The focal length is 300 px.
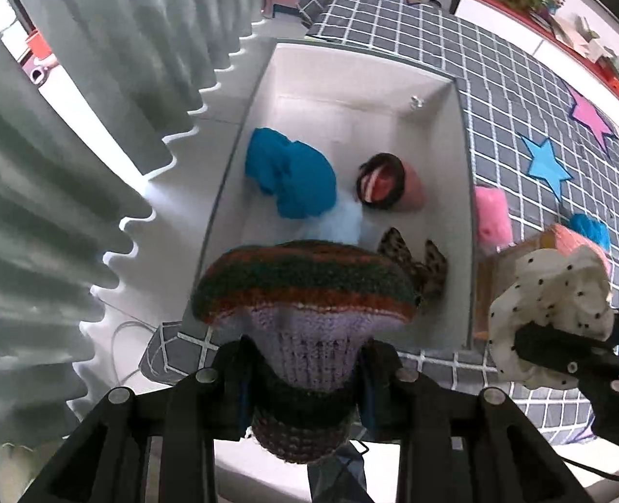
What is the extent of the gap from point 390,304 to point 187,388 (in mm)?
60

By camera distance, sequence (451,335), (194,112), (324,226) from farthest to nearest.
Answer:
(194,112), (324,226), (451,335)

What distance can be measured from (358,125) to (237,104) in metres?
0.827

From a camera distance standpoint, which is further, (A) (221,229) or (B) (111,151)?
(B) (111,151)

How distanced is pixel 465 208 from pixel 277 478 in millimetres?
855

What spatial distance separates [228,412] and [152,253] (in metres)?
0.897

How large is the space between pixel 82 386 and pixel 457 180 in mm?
1086

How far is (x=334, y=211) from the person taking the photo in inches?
10.14

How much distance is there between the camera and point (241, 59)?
1.044 meters

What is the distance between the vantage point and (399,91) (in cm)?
30.0

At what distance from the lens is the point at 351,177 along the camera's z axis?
0.316m

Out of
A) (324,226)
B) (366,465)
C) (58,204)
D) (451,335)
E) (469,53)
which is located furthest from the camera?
(366,465)

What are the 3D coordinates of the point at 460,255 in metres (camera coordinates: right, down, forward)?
(0.124, 0.004, 0.223)

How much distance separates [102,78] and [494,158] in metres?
0.798

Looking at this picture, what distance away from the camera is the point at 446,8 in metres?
1.121

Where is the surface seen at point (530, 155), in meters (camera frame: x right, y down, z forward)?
(0.345, -0.146, 0.351)

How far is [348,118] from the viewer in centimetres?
33.6

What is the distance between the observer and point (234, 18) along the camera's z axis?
89.4cm

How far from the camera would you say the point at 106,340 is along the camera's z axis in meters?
0.751

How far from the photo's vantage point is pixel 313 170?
236 mm

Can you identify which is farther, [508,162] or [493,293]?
[508,162]

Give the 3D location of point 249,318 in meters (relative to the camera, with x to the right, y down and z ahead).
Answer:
(-0.015, 0.017, 0.074)
